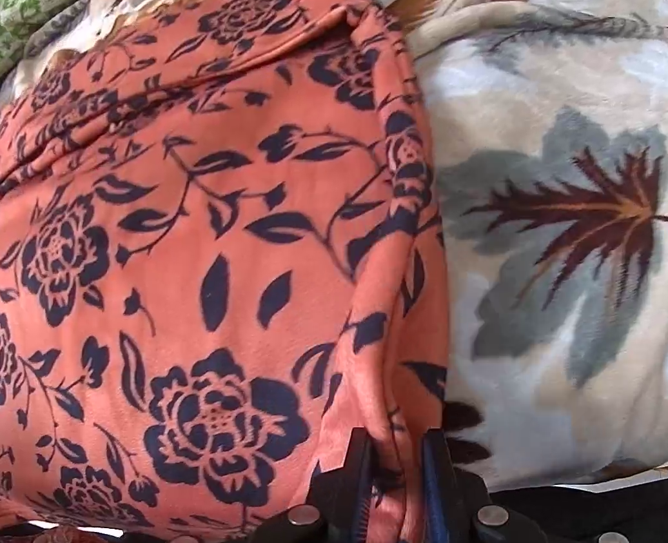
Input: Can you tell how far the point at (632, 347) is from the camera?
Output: Close to 13.1 centimetres.
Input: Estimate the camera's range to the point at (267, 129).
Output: That's 20.7 centimetres.
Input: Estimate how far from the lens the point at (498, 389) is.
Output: 14.0 centimetres, roughly.
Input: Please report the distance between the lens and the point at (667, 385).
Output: About 12.6 centimetres from the camera.
